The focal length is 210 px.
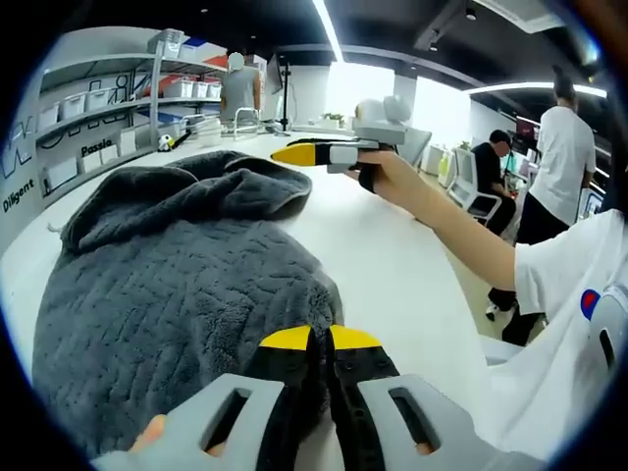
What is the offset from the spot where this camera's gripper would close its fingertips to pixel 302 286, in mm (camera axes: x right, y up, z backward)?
(-7, 16, -13)

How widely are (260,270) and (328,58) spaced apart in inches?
251.85

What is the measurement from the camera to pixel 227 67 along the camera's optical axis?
234.1 centimetres

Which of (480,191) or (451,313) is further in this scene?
(480,191)

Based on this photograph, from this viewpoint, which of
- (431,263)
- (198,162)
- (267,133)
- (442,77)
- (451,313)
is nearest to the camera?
(451,313)

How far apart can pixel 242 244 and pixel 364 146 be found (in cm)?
19.3

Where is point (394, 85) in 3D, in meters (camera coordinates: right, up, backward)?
(2.199, 4.218, -4.480)

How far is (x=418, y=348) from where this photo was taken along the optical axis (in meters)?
0.118

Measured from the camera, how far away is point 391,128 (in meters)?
0.244

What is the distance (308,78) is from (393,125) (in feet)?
20.967

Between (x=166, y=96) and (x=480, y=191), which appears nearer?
(x=480, y=191)

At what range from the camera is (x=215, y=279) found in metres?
0.141

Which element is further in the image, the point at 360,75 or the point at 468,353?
the point at 360,75

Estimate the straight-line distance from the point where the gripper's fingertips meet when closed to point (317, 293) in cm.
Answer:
1.4

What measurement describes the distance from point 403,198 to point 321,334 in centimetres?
23.8

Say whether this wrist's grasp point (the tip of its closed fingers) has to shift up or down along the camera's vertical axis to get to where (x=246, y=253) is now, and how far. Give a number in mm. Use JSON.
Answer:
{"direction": "up", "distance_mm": 34}

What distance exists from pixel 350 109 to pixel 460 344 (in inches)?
241.09

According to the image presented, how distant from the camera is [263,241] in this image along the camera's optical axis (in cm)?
17.7

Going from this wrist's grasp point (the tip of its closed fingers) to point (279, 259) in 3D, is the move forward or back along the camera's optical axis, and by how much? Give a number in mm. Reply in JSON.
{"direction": "forward", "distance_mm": 34}

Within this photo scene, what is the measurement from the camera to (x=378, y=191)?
0.300 meters

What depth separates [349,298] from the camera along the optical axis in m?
0.154

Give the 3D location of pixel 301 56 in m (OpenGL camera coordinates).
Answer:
(-0.447, 5.049, -4.263)

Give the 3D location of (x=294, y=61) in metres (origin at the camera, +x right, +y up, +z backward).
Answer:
(-0.670, 5.121, -4.531)

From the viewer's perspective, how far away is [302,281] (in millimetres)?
141

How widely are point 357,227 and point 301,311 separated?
0.514 ft

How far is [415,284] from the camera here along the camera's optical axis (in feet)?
0.575

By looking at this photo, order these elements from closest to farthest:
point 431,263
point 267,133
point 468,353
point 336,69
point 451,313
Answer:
point 468,353, point 451,313, point 431,263, point 267,133, point 336,69
